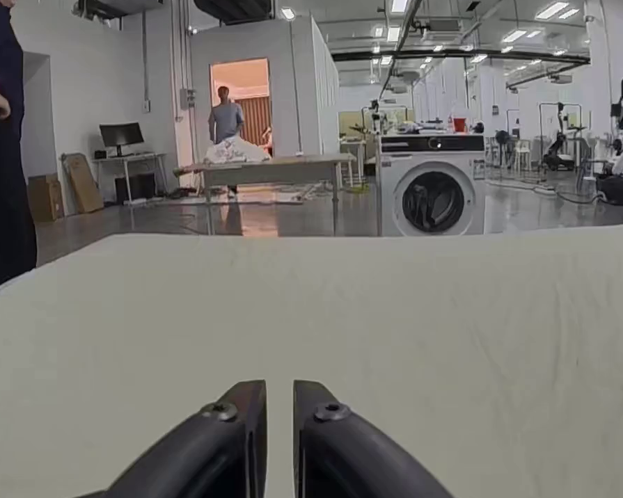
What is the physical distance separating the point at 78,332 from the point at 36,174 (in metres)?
5.596

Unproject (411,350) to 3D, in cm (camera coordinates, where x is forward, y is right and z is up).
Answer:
(51.0, 13.4, -13.7)

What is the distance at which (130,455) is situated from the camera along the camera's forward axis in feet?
1.058

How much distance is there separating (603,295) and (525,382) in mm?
340

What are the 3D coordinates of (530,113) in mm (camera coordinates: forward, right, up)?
(7184, 4646, 2722)

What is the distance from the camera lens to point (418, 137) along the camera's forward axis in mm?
2007

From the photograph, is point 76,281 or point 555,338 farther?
point 76,281

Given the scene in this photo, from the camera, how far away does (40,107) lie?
4403mm

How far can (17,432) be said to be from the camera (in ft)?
1.046

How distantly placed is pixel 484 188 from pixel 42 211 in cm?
531.2

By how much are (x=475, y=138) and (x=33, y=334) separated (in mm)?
2112

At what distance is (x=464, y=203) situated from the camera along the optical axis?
2.077 m

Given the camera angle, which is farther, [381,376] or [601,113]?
[601,113]

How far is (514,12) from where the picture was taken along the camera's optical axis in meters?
6.973

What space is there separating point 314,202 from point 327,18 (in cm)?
563.0

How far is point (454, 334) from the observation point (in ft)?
1.776

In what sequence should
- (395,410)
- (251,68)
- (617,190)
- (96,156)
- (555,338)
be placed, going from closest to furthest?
1. (395,410)
2. (555,338)
3. (617,190)
4. (96,156)
5. (251,68)

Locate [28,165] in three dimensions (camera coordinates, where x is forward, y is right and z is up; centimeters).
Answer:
(466.3, -409.9, 115.1)

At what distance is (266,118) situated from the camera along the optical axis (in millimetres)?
7221

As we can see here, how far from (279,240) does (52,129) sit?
16.723 feet

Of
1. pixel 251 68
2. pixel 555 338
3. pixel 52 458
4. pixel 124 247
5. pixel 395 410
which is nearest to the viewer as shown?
pixel 52 458

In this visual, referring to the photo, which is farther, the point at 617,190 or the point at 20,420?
the point at 617,190

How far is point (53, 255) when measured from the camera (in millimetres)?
3019
